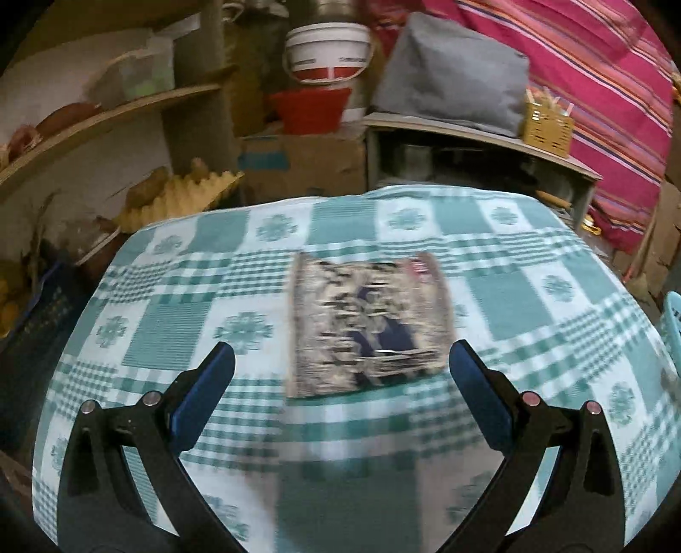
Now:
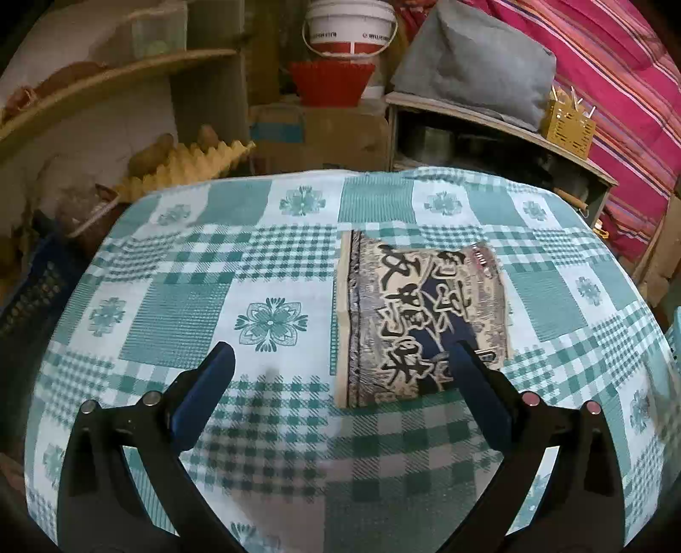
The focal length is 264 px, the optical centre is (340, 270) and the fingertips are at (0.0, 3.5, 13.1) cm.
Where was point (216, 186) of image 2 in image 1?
[203, 218]
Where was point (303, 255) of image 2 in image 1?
[273, 275]
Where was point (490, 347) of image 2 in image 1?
[429, 346]
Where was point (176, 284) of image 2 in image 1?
[169, 304]
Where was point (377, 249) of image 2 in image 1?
[315, 266]
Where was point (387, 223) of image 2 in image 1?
[350, 242]
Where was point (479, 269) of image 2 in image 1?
[416, 277]
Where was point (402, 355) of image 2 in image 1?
[338, 352]
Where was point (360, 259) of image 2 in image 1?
[302, 275]
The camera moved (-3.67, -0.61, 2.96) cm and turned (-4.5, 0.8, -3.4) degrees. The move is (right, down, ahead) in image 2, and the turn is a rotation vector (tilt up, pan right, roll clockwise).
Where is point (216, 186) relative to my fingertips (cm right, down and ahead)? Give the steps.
Same point in image 1: (203, 218)
Lens distortion: too large to triangulate
Depth by eye ≈ 28.1 cm
Right of the camera ≈ -15.0 cm
Down from the camera ≈ -10.2 cm
Offset = (right, down, depth) - fingertips = (-15.0, -10.2, 28.1) - (0.0, 3.5, 13.1) = (-15.0, -13.7, 15.0) cm
Is that point where the fingertips would close? no
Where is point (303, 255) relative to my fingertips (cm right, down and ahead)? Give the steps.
Same point in image 1: (273, 275)
Lens distortion: small
With the camera's turn undone = (273, 275) rotated by (4.5, -0.8, 3.4) degrees = (269, 250)
Shift in x = 269 - 303 = -34 px
Pixels from centre = 269 - 340 = -71 px
Depth = (focal length * move right - pixels from centre * move ahead) / shift = (264 * (-3.67) - (-71) * 2.96) / (-34) = (-968.88 - (-210.16)) / (-34) = -758.72 / (-34) = 22.3 cm
Right of the camera = (x - centre x) * depth / focal length = (303 - 340) * 22.3 / 264 = -3.1 cm
Down from the camera = (y - centre y) * depth / focal length = (255 - 270) * 22.3 / 264 = -1.3 cm
Offset = (right, down, depth) - fingertips = (-3.1, -1.3, 22.3) - (0.0, 3.5, 13.1) = (-3.1, -4.8, 9.2) cm
Is that point where the fingertips would close? no
